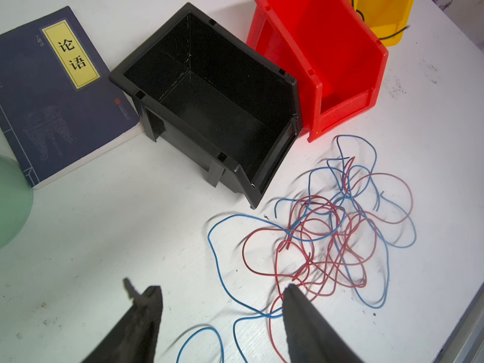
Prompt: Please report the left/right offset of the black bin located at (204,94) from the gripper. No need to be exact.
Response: Left: 3 centimeters

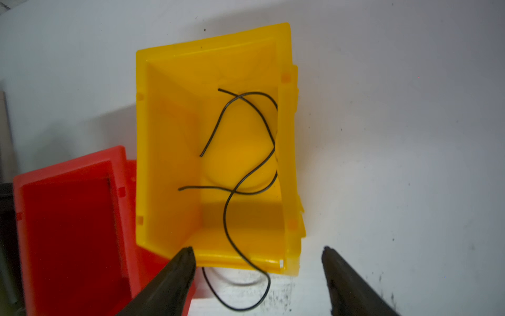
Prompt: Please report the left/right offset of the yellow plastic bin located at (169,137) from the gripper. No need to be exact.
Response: Left: 8 centimeters

